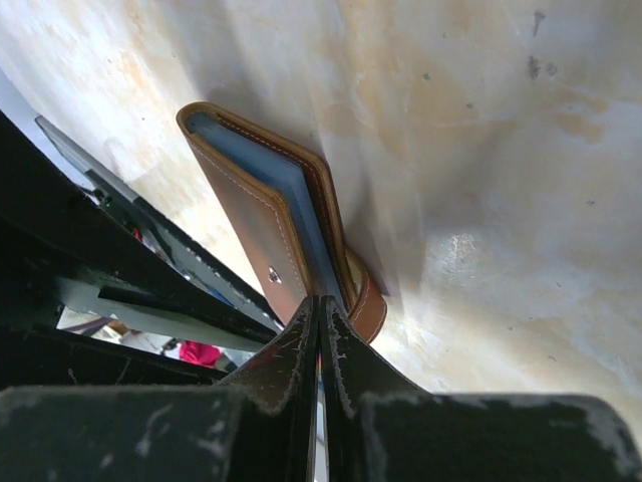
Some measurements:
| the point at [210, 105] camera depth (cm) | 17 |
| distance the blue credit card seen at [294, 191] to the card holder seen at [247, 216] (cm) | 3 |
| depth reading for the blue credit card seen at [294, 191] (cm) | 13 |
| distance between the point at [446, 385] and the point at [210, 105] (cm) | 15 |
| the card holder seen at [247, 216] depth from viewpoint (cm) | 16 |
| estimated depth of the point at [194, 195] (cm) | 29 |
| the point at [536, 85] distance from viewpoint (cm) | 7 |
